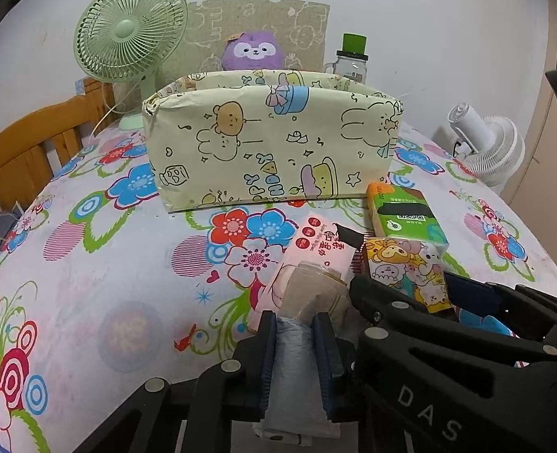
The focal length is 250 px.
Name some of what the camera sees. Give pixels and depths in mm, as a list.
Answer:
- pink wipes pack (314,254): 149 mm
- soft grey-and-beige roll (302,336): 103 mm
- cartoon-print storage box (270,153): 177 mm

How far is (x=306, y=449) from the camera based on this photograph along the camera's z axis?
7.8 centimetres

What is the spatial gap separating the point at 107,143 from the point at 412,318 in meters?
0.510

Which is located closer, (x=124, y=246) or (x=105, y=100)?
(x=124, y=246)

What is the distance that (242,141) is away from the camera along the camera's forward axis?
16.7cm

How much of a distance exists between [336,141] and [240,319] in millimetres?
142

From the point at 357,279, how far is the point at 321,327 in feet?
0.115

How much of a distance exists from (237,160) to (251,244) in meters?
0.062

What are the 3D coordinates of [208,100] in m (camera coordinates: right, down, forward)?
(-0.045, -0.082, 0.142)

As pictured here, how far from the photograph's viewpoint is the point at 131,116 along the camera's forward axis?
0.431 m

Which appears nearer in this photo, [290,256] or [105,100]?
[290,256]

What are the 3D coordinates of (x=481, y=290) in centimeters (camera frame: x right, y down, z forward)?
(11.3, 3.2, 10.2)

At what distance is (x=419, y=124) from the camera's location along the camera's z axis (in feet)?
2.320

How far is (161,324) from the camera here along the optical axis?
12.5cm

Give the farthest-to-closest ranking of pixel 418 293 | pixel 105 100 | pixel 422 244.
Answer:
pixel 105 100
pixel 422 244
pixel 418 293

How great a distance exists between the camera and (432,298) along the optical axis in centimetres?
11.5

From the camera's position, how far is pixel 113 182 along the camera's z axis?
0.253 m

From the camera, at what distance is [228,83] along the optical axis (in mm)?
261
